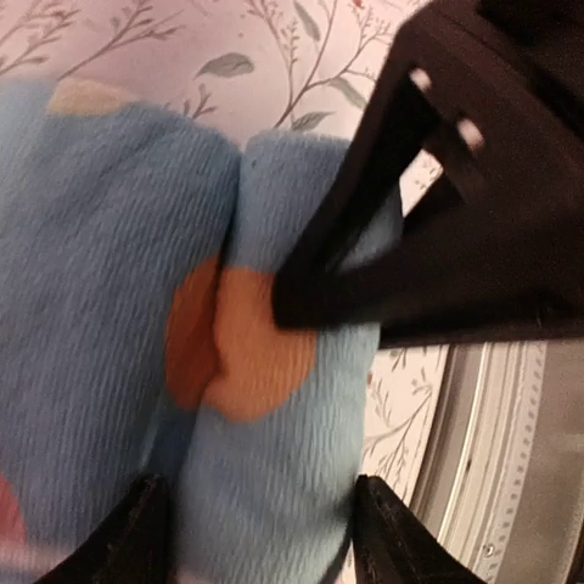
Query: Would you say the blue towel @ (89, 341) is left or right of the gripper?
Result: Left.
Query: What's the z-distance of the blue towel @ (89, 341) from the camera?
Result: Approximately 8.4 cm.
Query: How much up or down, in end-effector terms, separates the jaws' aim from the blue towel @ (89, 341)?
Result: Up by 4.0 cm.
